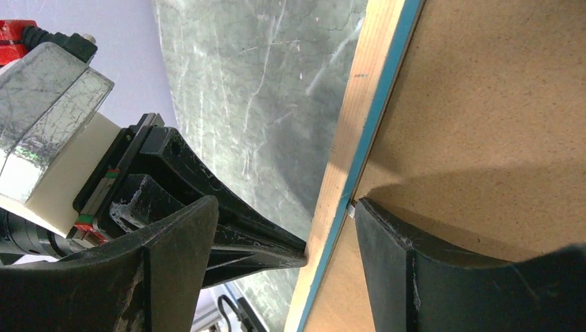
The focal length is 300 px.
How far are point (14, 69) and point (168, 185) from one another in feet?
0.266

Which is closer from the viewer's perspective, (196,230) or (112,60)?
(196,230)

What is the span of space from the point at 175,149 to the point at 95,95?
0.188 ft

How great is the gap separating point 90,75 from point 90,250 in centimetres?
6.2

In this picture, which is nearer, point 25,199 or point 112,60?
point 25,199

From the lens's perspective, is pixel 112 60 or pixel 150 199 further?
pixel 112 60

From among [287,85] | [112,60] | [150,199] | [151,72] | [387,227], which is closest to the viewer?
[387,227]

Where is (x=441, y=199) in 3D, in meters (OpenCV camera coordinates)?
(0.055, 0.013, 0.114)

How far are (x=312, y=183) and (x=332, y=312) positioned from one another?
9.8cm

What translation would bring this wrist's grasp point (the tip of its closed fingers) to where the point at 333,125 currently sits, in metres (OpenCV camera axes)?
(0.025, -0.040, 0.018)

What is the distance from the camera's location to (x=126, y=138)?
0.158 metres

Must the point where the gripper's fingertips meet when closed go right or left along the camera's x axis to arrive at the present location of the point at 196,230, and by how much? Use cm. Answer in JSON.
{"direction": "left", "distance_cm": 3.5}

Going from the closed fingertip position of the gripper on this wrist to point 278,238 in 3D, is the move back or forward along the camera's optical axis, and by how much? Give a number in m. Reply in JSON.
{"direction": "forward", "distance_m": 0.043}

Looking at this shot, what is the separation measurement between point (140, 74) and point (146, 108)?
0.168ft

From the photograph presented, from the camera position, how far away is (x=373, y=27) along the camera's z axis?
0.337 ft

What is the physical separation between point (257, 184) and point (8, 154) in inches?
7.98

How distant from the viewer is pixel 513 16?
0.256 ft

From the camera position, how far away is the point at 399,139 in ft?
0.397

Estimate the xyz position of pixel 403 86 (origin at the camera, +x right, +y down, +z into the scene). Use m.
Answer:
(0.039, -0.029, 0.112)

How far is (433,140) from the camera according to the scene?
10.9 cm

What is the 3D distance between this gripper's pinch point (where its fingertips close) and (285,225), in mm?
118

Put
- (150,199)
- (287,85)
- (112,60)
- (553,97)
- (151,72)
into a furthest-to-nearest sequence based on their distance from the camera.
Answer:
(151,72)
(112,60)
(287,85)
(150,199)
(553,97)

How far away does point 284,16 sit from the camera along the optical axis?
17.1 centimetres

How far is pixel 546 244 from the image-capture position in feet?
0.294

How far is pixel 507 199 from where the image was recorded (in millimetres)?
95

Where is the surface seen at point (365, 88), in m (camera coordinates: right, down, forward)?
(0.026, -0.029, 0.114)

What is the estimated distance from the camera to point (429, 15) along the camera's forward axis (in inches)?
3.75
